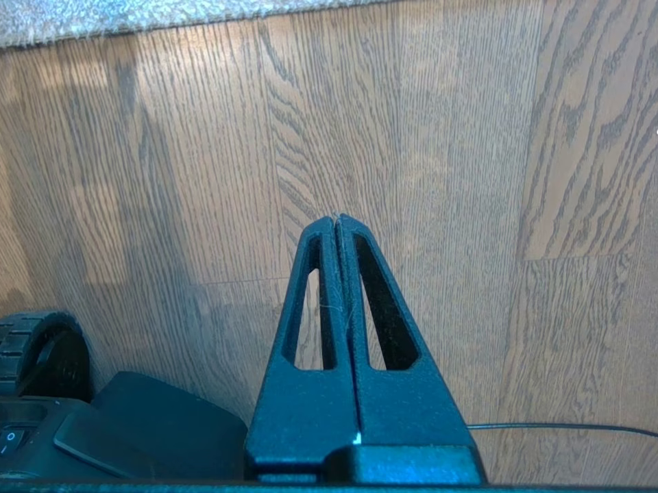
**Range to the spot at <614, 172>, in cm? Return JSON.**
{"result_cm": 45.6}

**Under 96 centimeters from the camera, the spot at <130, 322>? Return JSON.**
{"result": true}

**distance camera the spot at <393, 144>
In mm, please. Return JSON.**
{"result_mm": 441}

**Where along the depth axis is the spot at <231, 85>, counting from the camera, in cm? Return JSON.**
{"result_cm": 41.6}

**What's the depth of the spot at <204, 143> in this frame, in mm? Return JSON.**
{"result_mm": 438}

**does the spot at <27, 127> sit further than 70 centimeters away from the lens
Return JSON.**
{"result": false}

